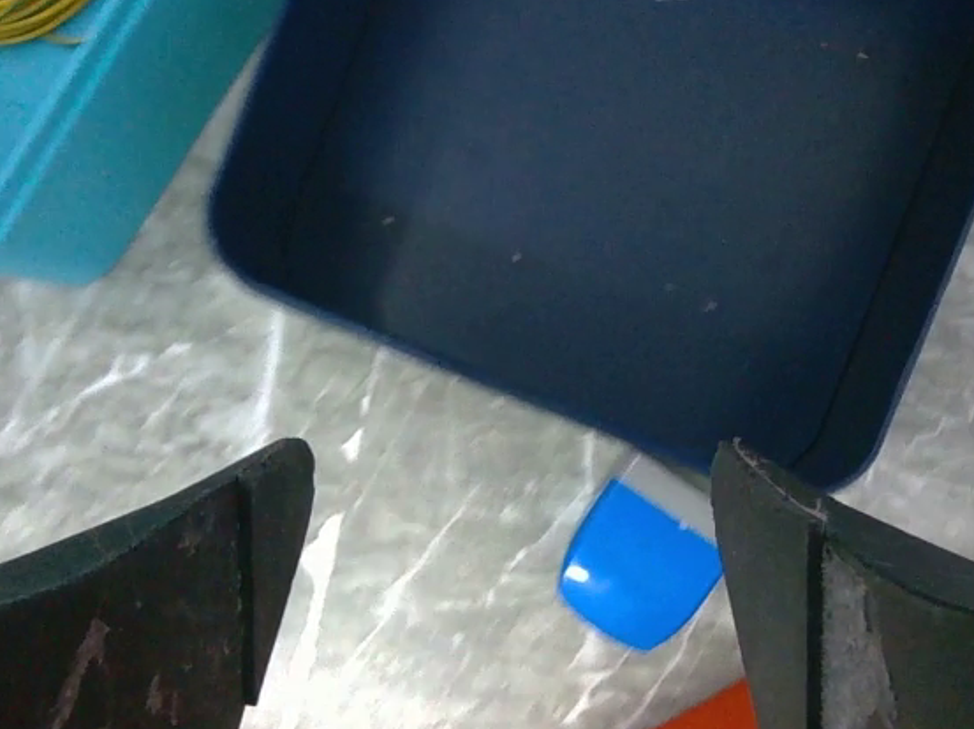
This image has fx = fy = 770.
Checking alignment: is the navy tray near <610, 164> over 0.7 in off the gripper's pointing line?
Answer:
yes
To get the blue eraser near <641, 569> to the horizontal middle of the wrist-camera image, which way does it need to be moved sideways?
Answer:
left
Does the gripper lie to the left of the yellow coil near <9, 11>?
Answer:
no
